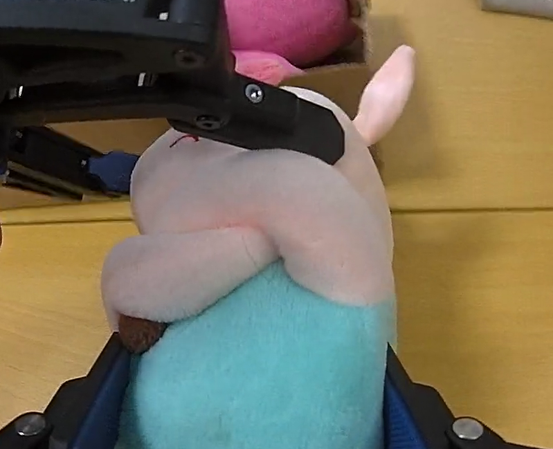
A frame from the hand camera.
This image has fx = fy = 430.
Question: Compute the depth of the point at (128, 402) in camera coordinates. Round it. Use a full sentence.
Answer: The point at (128, 402) is at a depth of 4 inches.

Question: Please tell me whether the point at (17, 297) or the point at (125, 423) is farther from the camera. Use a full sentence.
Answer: Looking at the point at (17, 297) and the point at (125, 423), the one further back is the point at (17, 297).

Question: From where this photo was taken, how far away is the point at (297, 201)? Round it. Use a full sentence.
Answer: The point at (297, 201) sits 4 inches from the camera.

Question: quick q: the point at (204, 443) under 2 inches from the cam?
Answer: No.

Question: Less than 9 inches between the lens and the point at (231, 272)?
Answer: Yes.

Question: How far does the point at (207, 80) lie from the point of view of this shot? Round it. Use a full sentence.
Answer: From where the picture was taken, the point at (207, 80) is about 3 inches away.

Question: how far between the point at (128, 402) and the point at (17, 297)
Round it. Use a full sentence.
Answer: A string stretched from the point at (128, 402) to the point at (17, 297) would measure 8 inches.

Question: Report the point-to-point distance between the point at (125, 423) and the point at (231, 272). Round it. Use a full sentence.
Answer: The distance from the point at (125, 423) to the point at (231, 272) is 2 inches.

